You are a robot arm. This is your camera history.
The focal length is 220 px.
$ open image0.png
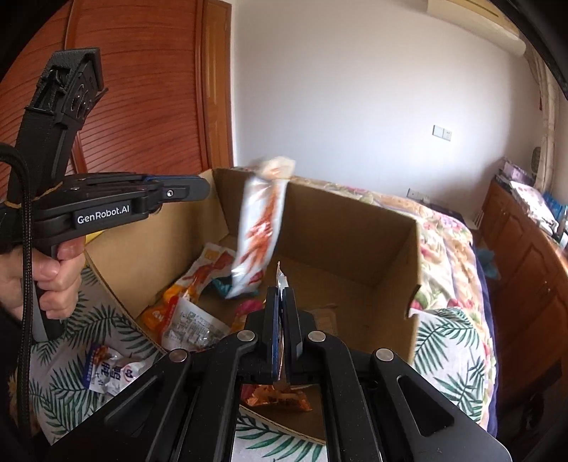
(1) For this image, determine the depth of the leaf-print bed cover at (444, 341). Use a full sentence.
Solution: Measured from the camera, the leaf-print bed cover at (444, 341) is 205 mm away.
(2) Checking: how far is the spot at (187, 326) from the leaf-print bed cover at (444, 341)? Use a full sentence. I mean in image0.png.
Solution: The real-world distance between the spot at (187, 326) and the leaf-print bed cover at (444, 341) is approximately 328 mm.
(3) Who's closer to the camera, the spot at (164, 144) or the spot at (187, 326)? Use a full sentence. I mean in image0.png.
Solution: Between the spot at (164, 144) and the spot at (187, 326), the one that comes first in depth is the spot at (187, 326).
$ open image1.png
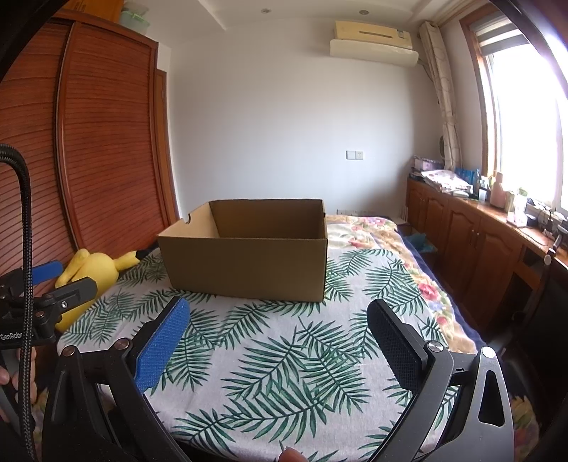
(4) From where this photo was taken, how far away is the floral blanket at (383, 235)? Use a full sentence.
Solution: The scene depth at the floral blanket at (383, 235) is 1181 mm.
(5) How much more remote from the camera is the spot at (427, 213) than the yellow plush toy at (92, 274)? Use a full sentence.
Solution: The offset in depth of the spot at (427, 213) relative to the yellow plush toy at (92, 274) is 1017 mm.
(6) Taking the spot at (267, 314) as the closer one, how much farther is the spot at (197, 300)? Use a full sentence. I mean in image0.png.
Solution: The additional distance from the camera to the spot at (197, 300), beyond the spot at (267, 314), is 160 mm.
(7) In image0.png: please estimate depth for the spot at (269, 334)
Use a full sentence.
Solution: The z-distance from the camera to the spot at (269, 334) is 81 mm.
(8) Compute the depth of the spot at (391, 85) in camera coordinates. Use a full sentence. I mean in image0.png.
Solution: The scene depth at the spot at (391, 85) is 1215 mm.
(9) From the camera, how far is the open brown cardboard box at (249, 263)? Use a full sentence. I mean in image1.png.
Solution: From where the picture was taken, the open brown cardboard box at (249, 263) is about 348 mm away.
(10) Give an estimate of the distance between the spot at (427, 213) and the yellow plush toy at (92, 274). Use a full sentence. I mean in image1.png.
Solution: As the crow flies, the spot at (427, 213) to the yellow plush toy at (92, 274) is 2236 mm.
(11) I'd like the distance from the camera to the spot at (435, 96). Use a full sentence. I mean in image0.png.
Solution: Relative to the camera, the spot at (435, 96) sits at a depth of 1085 mm.
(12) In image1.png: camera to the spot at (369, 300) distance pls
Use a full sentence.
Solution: The distance between the lens and the spot at (369, 300) is 353 mm.
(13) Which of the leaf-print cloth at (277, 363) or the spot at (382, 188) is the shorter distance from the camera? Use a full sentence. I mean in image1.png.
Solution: Out of the leaf-print cloth at (277, 363) and the spot at (382, 188), closest to the camera is the leaf-print cloth at (277, 363).
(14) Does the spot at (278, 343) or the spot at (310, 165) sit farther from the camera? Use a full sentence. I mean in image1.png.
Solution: Seen from the camera, of the spot at (278, 343) and the spot at (310, 165) the further one is the spot at (310, 165).
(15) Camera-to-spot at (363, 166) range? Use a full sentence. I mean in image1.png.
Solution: Along the camera's viewing axis, the spot at (363, 166) is 1969 mm out.
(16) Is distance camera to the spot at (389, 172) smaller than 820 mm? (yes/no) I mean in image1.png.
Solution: No
